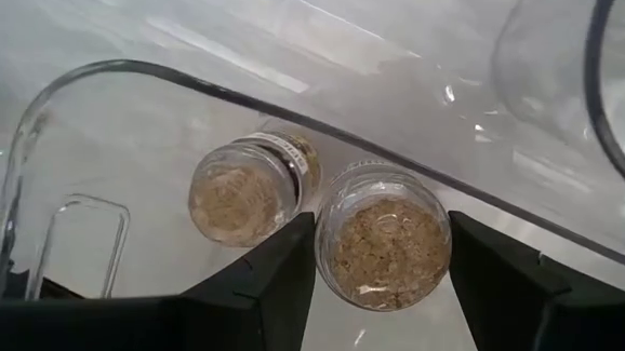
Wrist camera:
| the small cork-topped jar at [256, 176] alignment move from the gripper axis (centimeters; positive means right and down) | (-4, -1) |
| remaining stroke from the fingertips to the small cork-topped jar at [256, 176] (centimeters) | 2 |
